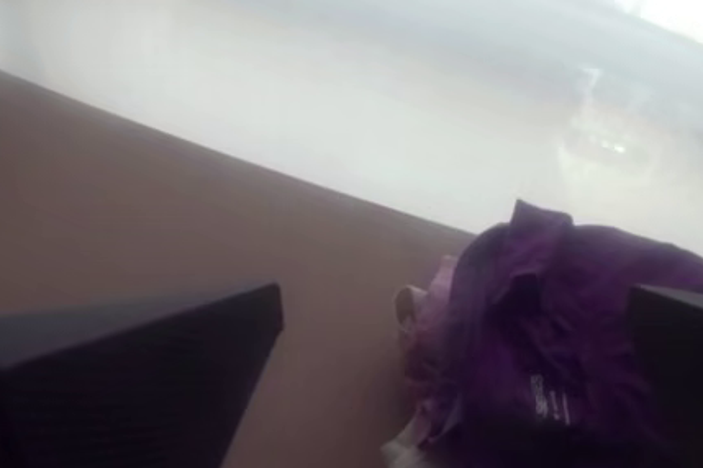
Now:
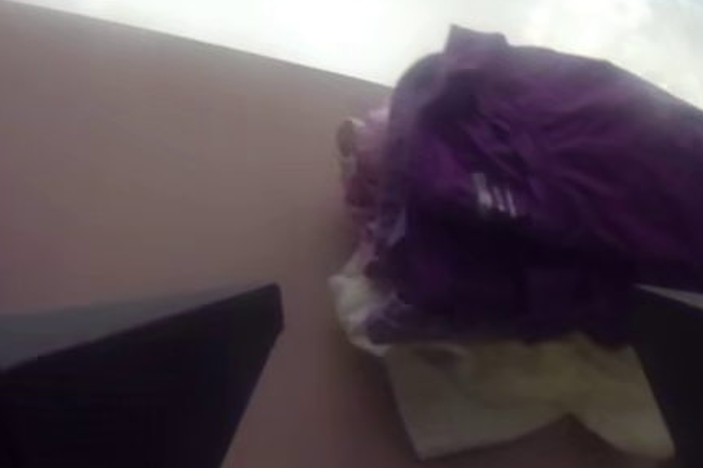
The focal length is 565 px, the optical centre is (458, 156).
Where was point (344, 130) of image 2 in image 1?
[403, 297]
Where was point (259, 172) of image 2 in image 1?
[313, 321]
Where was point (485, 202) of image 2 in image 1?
[542, 410]
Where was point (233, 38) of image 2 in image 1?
[285, 148]
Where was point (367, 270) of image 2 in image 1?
[421, 446]
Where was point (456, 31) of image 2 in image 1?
[521, 208]
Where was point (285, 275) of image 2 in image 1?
[333, 432]
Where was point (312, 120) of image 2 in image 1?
[355, 258]
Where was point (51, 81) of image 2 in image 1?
[98, 198]
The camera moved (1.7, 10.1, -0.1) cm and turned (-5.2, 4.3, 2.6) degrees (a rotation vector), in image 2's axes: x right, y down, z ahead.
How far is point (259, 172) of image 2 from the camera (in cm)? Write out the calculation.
In image 1: (313, 321)
Lens distortion: too large to triangulate
Estimated depth ≈ 50.0 cm
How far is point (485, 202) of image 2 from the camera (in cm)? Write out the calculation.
In image 1: (542, 410)
Lens distortion: too large to triangulate
Estimated depth ≈ 34.6 cm
